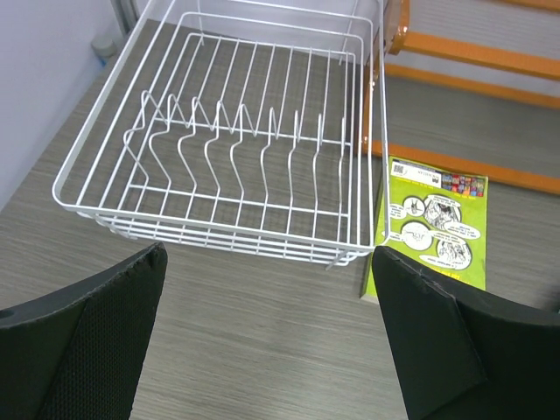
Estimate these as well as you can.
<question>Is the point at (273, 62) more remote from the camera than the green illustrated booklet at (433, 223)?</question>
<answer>yes</answer>
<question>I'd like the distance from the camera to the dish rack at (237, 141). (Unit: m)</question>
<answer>0.481 meters</answer>
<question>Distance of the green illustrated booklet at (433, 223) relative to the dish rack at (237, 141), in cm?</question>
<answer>27.8 centimeters</answer>
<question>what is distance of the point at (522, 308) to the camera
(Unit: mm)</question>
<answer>80 millimeters</answer>
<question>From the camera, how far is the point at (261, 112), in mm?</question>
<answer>504 millimeters</answer>
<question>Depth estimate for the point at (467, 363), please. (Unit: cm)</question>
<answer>7.9 centimeters</answer>
